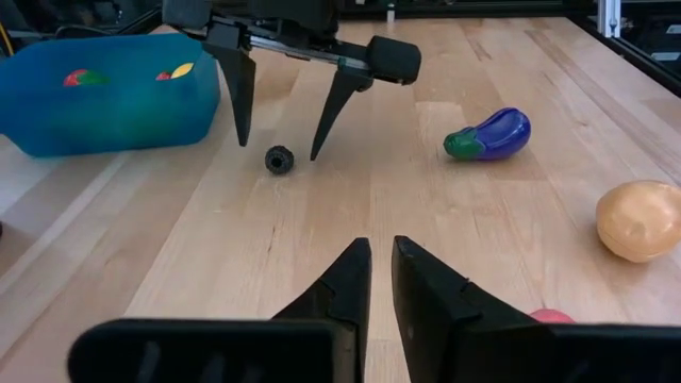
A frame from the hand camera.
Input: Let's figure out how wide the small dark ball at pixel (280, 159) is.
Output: 2.3 centimeters.
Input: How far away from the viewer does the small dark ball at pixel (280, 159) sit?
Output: 27.9 centimeters.
